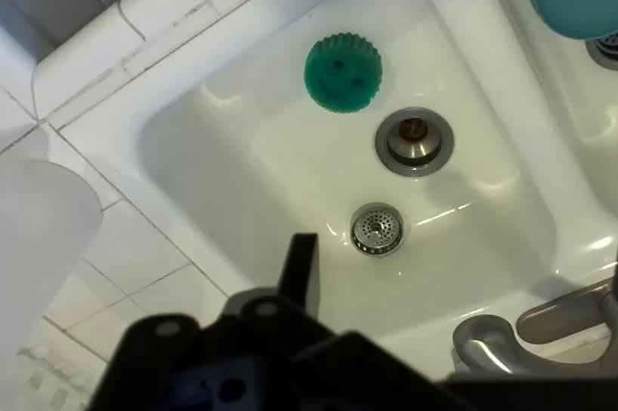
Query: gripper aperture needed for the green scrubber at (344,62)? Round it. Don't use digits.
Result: Ten centimetres
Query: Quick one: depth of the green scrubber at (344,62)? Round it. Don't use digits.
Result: Sixty-nine centimetres
